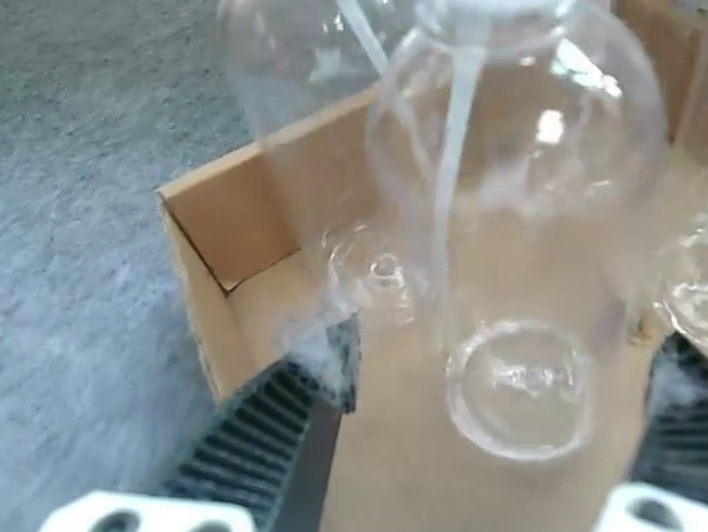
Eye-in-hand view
> If I'm looking through this camera, how far away is the box wall near 208,252 in millimetres? Leave out the unit.
170
> If I'm looking through this camera, how far away is the spot at pixel 682,319 in millimetres? Leave out the unit.
146
> If I'm looking through this camera, how far away is the spot at pixel 704,163 in millimetres? Leave out the unit.
168
> If I'm looking through this camera, how far away is the spot at pixel 703,269 in millimetres? Leave out the unit.
153
> If I'm looking through this camera, how far away is the spot at pixel 141,415 in millimetres? Leave out the unit.
166
> If I'm looking through this camera, how far away is the spot at pixel 660,408 in millimetres? Leave out the unit.
95
